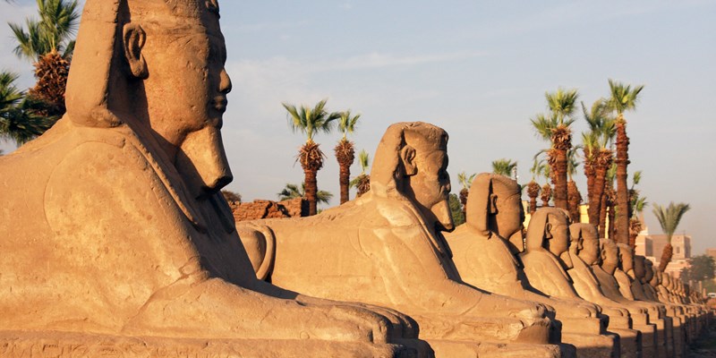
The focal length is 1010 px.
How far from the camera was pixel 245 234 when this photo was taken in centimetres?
845

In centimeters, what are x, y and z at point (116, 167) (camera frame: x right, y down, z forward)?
(-96, -4, 402)

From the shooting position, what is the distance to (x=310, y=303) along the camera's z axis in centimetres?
416

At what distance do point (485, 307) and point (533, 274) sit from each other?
15.9 ft

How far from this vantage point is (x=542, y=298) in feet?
31.3

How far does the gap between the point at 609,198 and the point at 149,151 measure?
1481 inches

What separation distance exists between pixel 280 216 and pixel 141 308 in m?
12.9

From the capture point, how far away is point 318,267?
26.8 feet

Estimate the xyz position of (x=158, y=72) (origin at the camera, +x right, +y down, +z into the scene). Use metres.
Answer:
(-0.87, -0.47, 4.40)

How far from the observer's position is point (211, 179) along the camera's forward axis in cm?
443

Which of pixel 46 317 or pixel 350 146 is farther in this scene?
pixel 350 146

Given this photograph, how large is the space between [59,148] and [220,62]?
2.70 ft

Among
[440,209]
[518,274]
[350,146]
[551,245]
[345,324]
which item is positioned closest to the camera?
[345,324]

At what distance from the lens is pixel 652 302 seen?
18500 mm

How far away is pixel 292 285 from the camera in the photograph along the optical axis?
27.1 ft

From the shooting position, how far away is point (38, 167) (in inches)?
165

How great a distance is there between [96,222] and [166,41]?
906 mm

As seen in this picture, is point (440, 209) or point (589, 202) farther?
point (589, 202)

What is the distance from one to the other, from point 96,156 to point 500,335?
12.7 ft

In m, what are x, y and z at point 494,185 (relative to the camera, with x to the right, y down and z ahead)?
(1.42, 0.07, 10.51)

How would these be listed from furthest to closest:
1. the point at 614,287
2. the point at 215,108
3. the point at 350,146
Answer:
the point at 350,146
the point at 614,287
the point at 215,108

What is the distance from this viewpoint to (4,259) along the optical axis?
4133 millimetres

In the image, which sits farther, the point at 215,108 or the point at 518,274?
the point at 518,274
